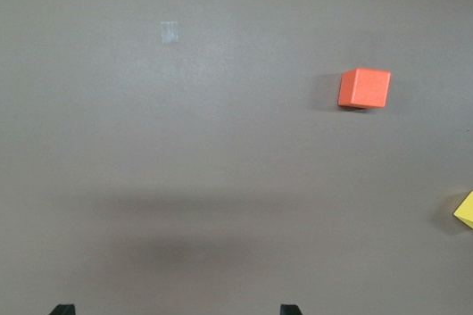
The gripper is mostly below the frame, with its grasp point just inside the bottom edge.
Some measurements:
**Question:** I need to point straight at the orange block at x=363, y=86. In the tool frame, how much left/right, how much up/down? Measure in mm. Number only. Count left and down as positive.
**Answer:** (-236, -167)

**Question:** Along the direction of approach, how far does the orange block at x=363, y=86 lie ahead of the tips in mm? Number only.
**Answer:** 331

